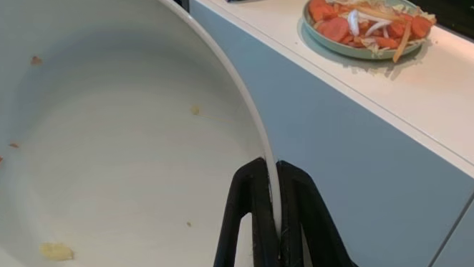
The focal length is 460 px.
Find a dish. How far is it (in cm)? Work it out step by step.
Position in the image: (365, 23)
Endpoints: (304, 15), (429, 33)
Size in pixels = √((429 − 304)² + (33 − 15)²) = 126 px
Real size ≈ 18.9 cm
Depth = focal length × real size ÷ size in pixels = 460 × 18.9 ÷ 126 = 69.0 cm
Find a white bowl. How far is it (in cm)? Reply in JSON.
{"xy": [110, 183], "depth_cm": 18.0}
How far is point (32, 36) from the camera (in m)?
0.146
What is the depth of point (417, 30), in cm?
67.2
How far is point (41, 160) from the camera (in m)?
0.176
